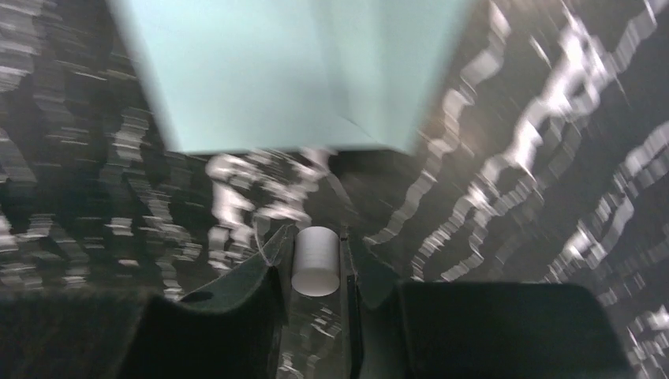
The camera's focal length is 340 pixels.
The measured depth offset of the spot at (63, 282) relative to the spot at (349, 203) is 3.1 in.
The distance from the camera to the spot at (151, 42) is 6.1 in.
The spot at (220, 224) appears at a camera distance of 8.4 in.
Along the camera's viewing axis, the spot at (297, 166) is 7.2 in out.
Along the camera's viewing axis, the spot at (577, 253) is 7.5 in out.
